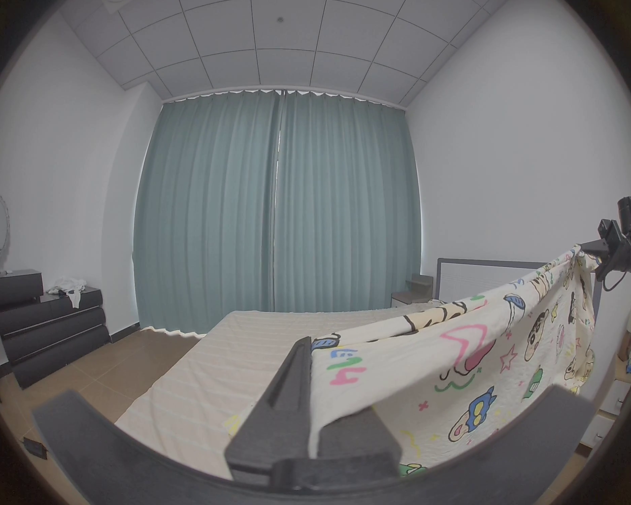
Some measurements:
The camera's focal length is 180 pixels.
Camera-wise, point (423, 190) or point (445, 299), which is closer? point (445, 299)
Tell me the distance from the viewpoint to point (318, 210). approx. 1.70 m
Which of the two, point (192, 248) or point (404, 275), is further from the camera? point (404, 275)
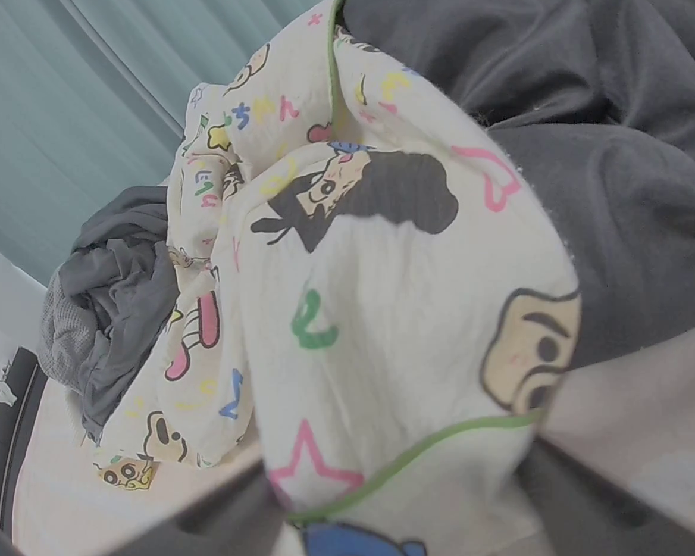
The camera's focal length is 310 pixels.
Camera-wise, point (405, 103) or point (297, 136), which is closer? point (405, 103)
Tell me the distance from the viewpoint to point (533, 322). approx. 0.06 m
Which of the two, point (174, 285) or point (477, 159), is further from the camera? point (174, 285)
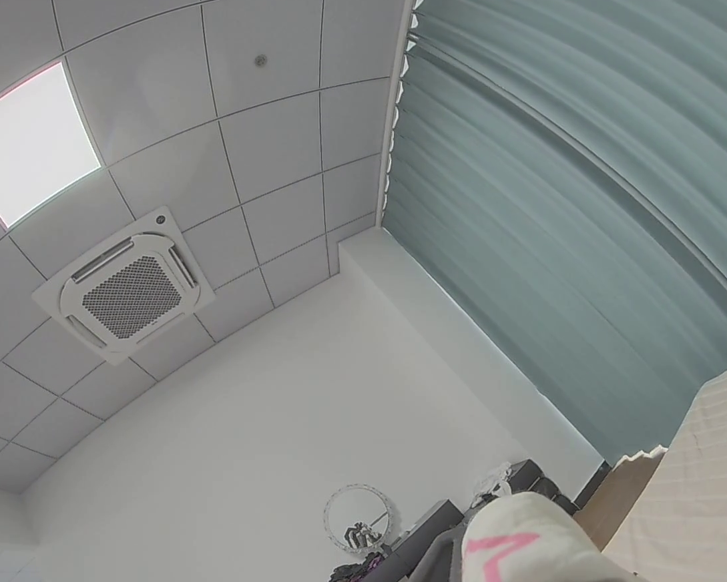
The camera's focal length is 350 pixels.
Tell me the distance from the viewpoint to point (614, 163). approx. 1.23 m
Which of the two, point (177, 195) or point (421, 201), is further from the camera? point (421, 201)
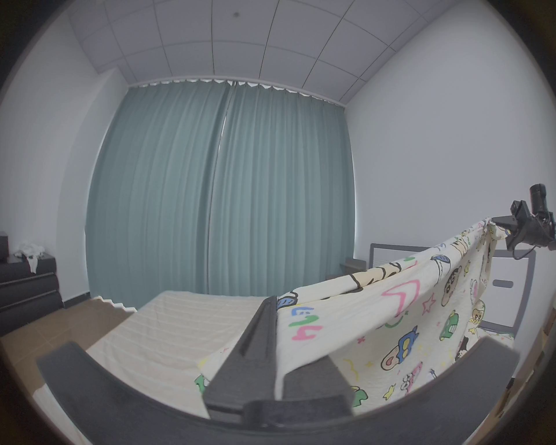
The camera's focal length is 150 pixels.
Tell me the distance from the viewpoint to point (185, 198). approx. 1.31 m
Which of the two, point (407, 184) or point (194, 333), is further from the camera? point (407, 184)
